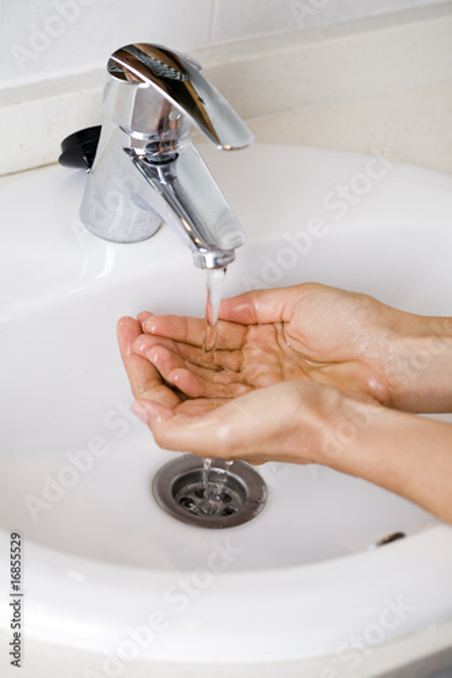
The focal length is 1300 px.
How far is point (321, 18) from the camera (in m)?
0.956
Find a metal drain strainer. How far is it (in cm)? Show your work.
Pixel: (193, 492)
Edge pixels: (152, 486), (266, 498)
Apparent size = sqrt((266 - 152)**2 + (498 - 486)**2) = 115 px
Actual size ~ 7.2 cm
Depth = focal length * actual size / apparent size = 1300 * 7.2 / 115 = 81.4 cm
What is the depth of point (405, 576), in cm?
61.6
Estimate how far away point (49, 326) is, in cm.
76.9
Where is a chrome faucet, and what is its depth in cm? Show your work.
Pixel: (162, 155)
Edge pixels: (145, 46), (194, 263)
Apparent size = sqrt((194 - 145)**2 + (263 - 46)**2) = 222 px
Actual size ~ 12.2 cm
Depth = focal length * actual size / apparent size = 1300 * 12.2 / 222 = 71.4 cm
